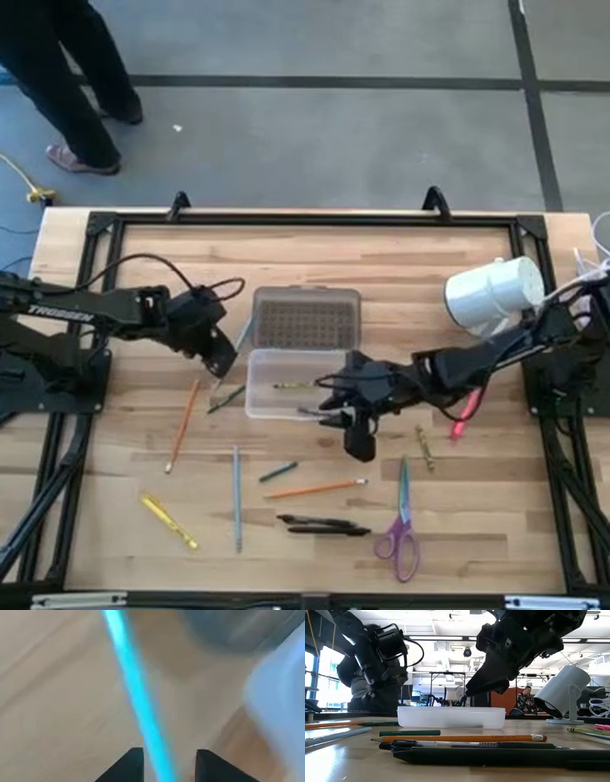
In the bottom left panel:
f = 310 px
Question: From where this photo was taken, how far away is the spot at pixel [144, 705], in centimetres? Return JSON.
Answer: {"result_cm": 13.1}

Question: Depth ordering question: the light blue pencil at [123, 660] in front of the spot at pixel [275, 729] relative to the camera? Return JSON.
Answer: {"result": true}

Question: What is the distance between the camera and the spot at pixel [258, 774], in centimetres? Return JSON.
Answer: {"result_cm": 14.9}

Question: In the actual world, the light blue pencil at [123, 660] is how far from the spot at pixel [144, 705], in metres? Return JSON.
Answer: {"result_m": 0.020}

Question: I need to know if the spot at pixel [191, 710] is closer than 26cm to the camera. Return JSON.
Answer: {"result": true}

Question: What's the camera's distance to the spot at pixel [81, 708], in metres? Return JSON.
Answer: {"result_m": 0.122}

